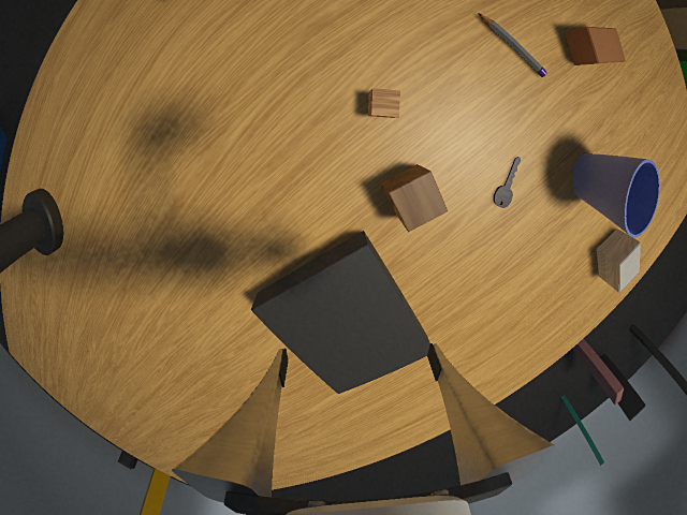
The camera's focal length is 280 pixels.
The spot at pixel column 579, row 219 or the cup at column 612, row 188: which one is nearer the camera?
cup at column 612, row 188
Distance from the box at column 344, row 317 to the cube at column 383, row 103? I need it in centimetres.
18.7
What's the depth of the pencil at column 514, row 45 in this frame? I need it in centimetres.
16.8
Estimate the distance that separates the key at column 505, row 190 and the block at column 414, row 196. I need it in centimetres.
11.1
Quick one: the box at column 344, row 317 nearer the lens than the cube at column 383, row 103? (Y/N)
N
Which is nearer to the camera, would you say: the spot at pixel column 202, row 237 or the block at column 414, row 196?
block at column 414, row 196
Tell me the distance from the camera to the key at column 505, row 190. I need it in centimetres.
23.7
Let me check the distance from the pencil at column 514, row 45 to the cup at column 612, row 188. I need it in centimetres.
16.0
